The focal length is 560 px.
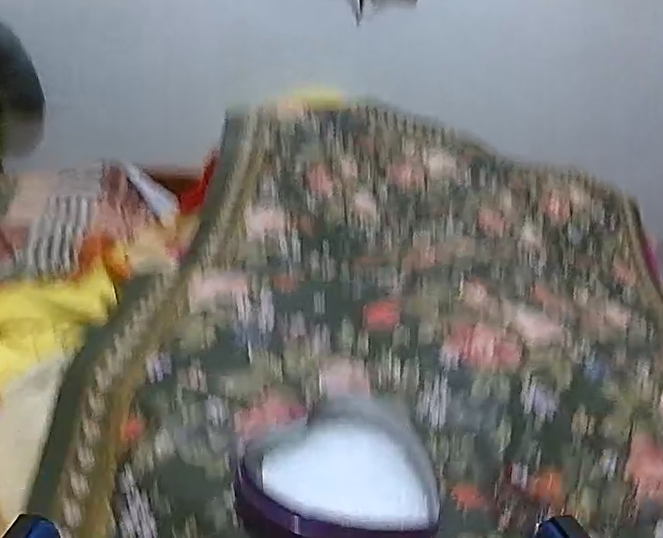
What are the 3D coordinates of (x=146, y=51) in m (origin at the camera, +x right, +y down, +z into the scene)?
(-0.526, -0.659, 1.502)

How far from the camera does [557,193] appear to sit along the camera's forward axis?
35.63 inches

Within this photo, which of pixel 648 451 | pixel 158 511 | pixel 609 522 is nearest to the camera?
pixel 158 511

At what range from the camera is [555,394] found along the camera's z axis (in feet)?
1.17

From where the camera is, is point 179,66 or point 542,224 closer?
point 542,224

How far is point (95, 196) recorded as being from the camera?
40.26 inches

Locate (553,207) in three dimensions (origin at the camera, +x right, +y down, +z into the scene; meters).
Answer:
(0.366, -0.112, 0.876)

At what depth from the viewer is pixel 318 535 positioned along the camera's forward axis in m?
0.23

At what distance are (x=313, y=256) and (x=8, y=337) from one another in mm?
352

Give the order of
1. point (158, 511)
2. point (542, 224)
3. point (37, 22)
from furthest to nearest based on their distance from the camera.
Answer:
point (37, 22), point (542, 224), point (158, 511)

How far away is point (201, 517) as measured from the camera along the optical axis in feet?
0.83

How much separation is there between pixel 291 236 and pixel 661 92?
1.50 m

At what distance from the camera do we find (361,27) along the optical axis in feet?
4.87

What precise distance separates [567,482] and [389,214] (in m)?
0.52

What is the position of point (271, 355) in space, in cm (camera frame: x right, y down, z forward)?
(-4.0, 5.8, 37.1)

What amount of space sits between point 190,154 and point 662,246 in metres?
1.63

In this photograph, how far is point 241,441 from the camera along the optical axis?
0.30 metres

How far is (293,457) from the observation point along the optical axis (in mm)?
270

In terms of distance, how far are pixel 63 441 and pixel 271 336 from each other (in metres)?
0.16

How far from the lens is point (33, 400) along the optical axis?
33.0 centimetres

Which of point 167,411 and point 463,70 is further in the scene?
point 463,70

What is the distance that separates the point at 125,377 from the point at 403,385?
18.1 centimetres

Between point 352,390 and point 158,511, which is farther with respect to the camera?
point 352,390
